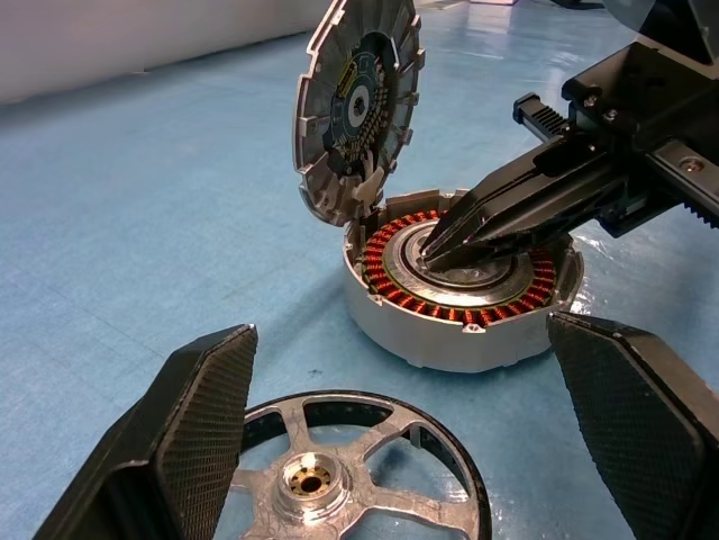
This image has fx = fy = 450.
Ranking point [464, 154] and the lid at [356, 106] by depth, the farther comes out as point [464, 154].
Straight-line distance, the spoked rotor at [336, 483] to the lid at [356, 106]: 129mm.
From where the picture was taken, point [382, 107] is about 186mm away.
Checking the spoked rotor at [336, 483] against point [529, 293], the one with less depth is the spoked rotor at [336, 483].
The actual distance between point [464, 154] and point [382, 107] is close to 162mm.
Between point [508, 250] and point [529, 293], the distance is 18mm.
Seen from the camera, point [638, 397] lies at a depth of 71mm.
